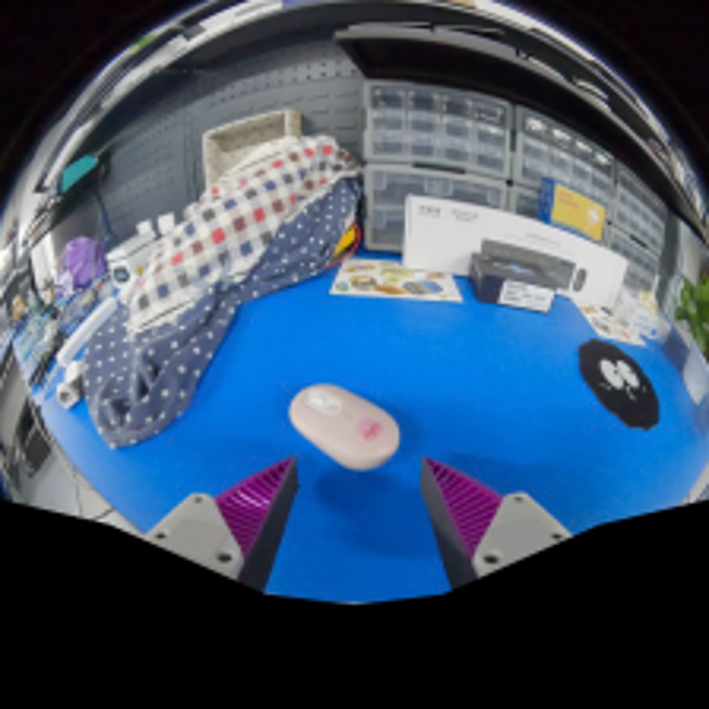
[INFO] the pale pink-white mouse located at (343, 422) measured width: 57 millimeters
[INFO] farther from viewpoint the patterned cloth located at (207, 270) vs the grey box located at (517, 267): the grey box
